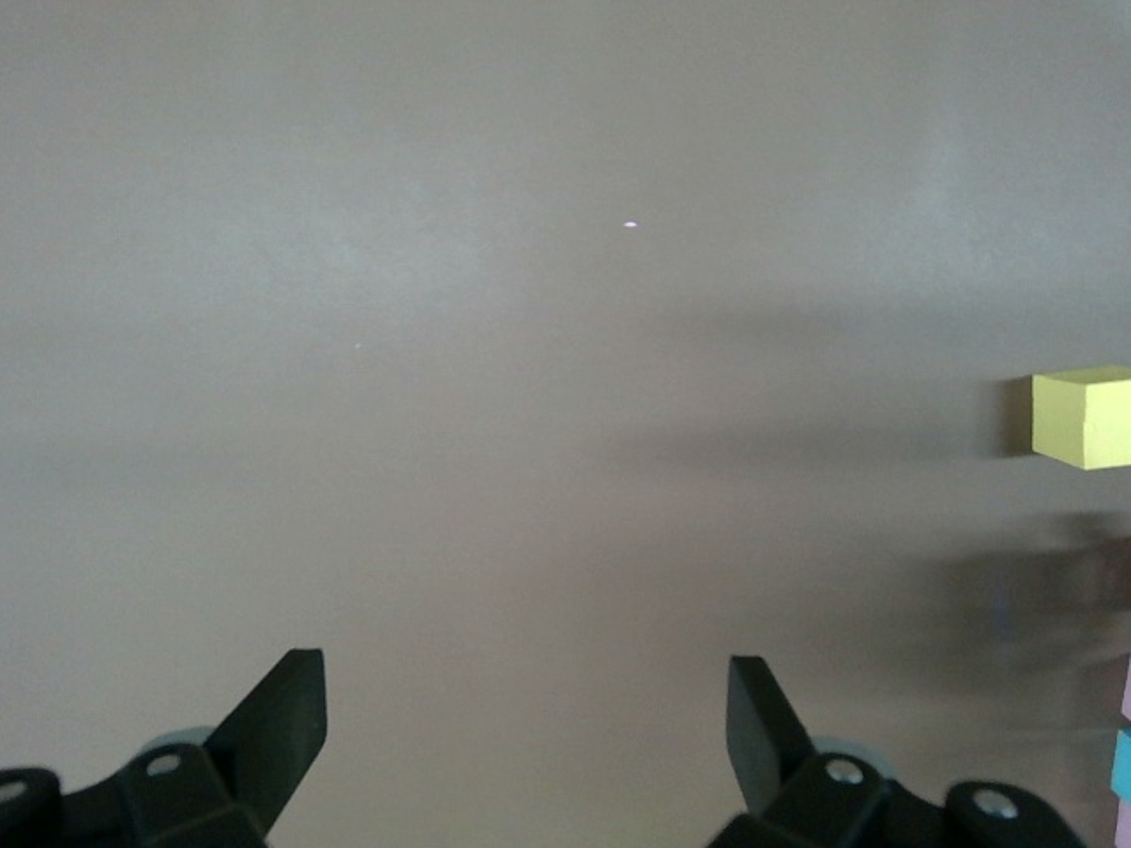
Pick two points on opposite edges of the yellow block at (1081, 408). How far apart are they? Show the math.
Real size ≈ 7.5 cm
Endpoints: (1081, 370), (1081, 467)
Apparent size = 467 - 370 = 97 px
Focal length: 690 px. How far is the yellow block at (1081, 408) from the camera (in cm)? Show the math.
Distance = focal length × real size / apparent size = 690 × 7.5 / 97 = 53.4 cm
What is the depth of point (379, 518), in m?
0.577
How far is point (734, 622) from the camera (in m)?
0.592
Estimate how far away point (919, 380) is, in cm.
54.6
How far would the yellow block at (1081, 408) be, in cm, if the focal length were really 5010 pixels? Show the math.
Distance = focal length × real size / apparent size = 5010 × 7.5 / 97 = 387.4 cm
